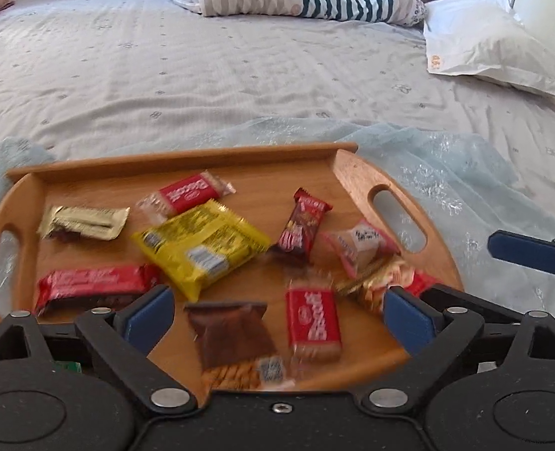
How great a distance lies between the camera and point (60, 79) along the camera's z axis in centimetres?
48.6

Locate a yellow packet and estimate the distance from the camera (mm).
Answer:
[201, 247], 265 mm

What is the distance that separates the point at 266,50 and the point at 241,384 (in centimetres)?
67.4

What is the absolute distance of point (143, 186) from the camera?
12.67 inches

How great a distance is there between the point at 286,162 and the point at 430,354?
0.326m

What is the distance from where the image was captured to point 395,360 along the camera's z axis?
21.7 centimetres

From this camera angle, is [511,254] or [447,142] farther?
[447,142]

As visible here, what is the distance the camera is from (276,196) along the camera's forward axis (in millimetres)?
344

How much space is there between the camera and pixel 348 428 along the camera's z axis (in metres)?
0.055

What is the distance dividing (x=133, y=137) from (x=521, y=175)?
54.8 centimetres

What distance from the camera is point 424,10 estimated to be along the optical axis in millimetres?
1147

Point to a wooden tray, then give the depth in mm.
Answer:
(364, 178), 361 mm

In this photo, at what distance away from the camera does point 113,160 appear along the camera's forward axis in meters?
0.317

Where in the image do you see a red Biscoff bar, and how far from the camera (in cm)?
(315,316), 24.6 cm

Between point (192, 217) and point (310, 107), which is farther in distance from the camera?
point (310, 107)

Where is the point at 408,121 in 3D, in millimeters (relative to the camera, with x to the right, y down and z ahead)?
(208, -163, 548)

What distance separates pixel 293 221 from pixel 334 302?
0.253 ft

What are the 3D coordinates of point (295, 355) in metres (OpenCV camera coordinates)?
(0.011, 0.082, 0.226)

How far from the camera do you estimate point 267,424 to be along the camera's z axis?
2.21 inches
